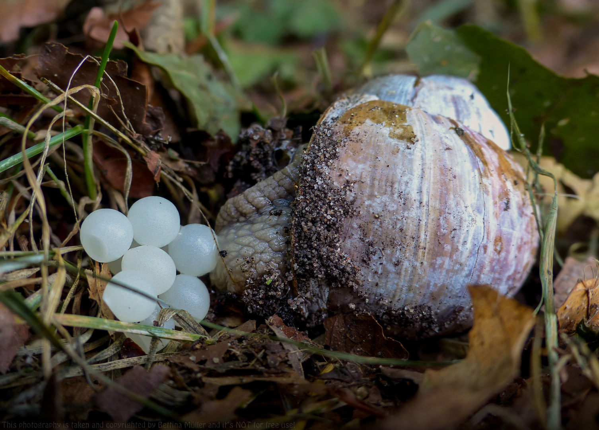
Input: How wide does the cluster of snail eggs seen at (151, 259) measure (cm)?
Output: 1.8
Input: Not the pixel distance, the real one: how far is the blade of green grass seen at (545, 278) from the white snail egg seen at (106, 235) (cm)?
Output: 6.3
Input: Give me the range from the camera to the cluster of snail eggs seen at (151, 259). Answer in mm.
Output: 76
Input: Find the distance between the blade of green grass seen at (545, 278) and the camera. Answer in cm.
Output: 7.4
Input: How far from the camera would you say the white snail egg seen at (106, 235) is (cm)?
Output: 7.4
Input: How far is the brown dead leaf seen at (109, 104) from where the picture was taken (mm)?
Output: 84
